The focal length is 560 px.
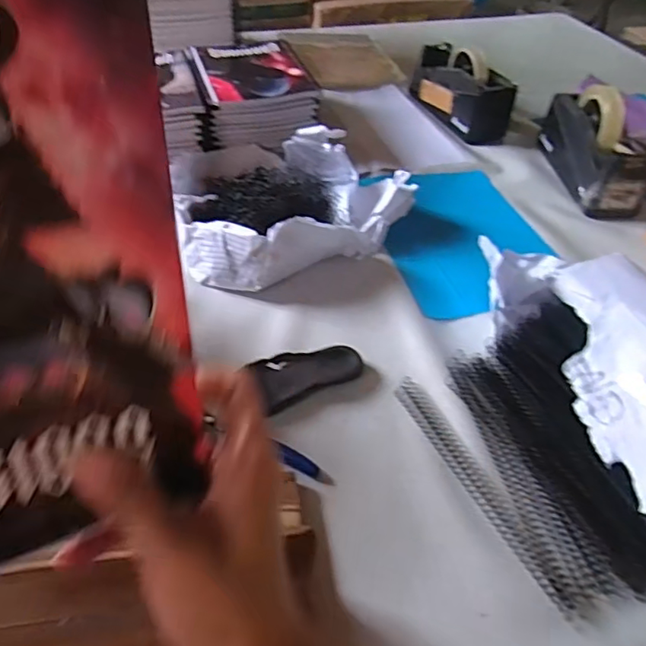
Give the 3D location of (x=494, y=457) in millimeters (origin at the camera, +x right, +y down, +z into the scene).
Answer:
(148, 116, 501)

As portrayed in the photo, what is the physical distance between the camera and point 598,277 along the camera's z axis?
0.527 meters

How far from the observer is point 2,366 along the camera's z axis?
188 mm

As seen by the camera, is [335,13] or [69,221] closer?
[69,221]

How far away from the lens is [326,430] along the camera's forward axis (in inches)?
20.30

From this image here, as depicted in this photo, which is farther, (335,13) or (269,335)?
(335,13)

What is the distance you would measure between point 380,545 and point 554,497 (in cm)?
14.8

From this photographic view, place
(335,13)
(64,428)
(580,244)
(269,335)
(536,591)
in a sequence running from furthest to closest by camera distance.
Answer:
(335,13) > (580,244) > (269,335) > (536,591) > (64,428)

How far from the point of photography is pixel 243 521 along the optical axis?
219 mm

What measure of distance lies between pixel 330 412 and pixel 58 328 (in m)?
0.360

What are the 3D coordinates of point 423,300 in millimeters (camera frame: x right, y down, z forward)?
(111, -25, 624)

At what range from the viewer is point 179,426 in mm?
224

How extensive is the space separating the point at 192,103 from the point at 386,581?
0.607 meters

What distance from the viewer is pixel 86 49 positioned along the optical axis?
6.36 inches

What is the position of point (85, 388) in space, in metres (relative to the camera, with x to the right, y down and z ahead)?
(-0.086, 0.023, 0.203)

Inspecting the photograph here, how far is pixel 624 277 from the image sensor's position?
518mm

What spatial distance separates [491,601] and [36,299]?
38.1 centimetres

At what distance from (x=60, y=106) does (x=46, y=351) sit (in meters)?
0.082

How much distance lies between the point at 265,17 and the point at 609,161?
140.6cm

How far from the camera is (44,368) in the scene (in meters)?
0.195

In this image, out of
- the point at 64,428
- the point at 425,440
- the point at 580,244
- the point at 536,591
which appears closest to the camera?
the point at 64,428

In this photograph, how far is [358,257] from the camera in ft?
2.167
